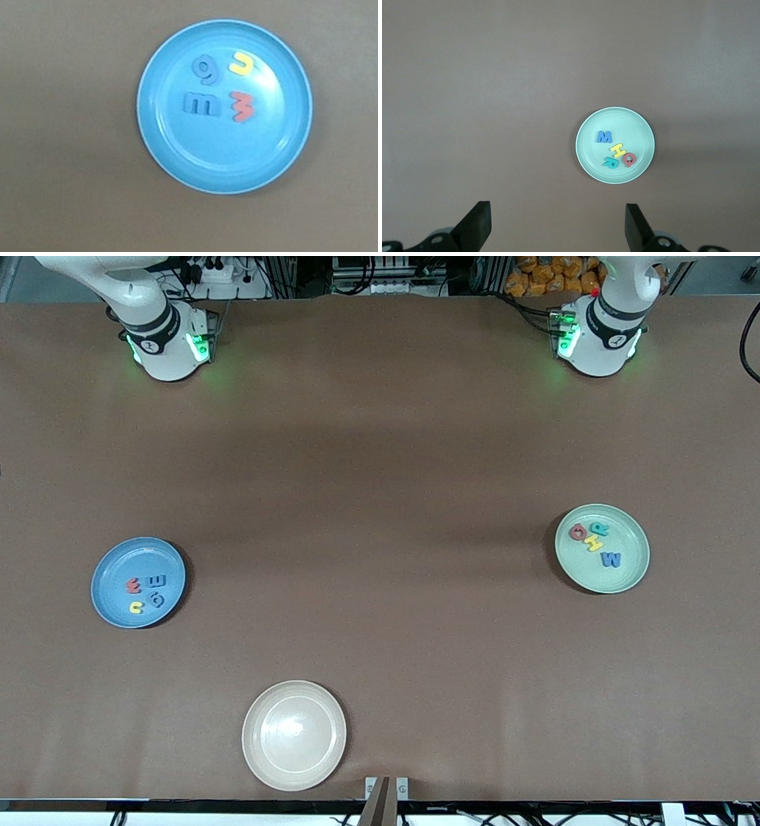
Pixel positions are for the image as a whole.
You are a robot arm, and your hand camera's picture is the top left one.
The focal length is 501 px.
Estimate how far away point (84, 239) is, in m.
0.61
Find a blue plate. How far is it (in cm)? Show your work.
Location: (229, 156)
Opposite edges: (137, 107), (313, 107)
Apparent size = 313 - 137 = 176 px
Actual size ≈ 19.8 cm
Depth = focal length · actual size / apparent size = 501 · 19.8 / 176 = 56.4 cm
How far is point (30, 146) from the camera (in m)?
0.60
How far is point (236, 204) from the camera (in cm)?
59.9
